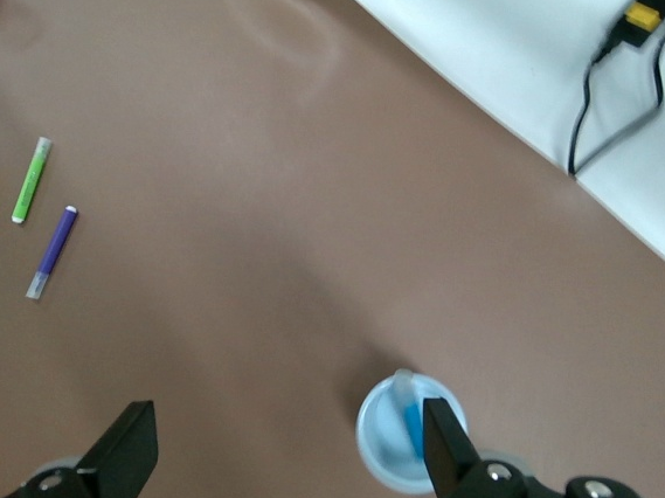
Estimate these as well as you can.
**Question:** What's the range from the camera to point (588, 348)? Roughly is fine. Use a full sentence.
**Answer:** The z-distance from the camera to point (588, 348) is 457 mm.

**Question:** When you look at this picture and think about how far things are from the camera, which would you say is nearer, point (291, 4) or point (186, 417)? Use a full sentence.
**Answer:** The nearer to the camera, of point (291, 4) and point (186, 417), is point (186, 417).

**Question:** Which is nearer to the camera, would you say: point (603, 78) or point (591, 354)? Use a full sentence.
**Answer:** Point (603, 78) and point (591, 354) differ in depth, and the closer of them is point (591, 354).

**Question:** In this picture, how far from the camera is point (476, 88)? Roughly is fine. Use a full sentence.
**Answer:** Seen from the camera, point (476, 88) lies at a depth of 564 mm.

**Question:** Need depth of point (324, 373) from the camera. Roughly is fine. Use a full sentence.
**Answer:** The distance from the camera to point (324, 373) is 499 mm.

**Question:** In three-dimensional space, how far apart are point (588, 348) and point (324, 373)? Roughly is fine. Use a full sentence.
**Answer:** A straight line from point (588, 348) to point (324, 373) would be 270 mm long.

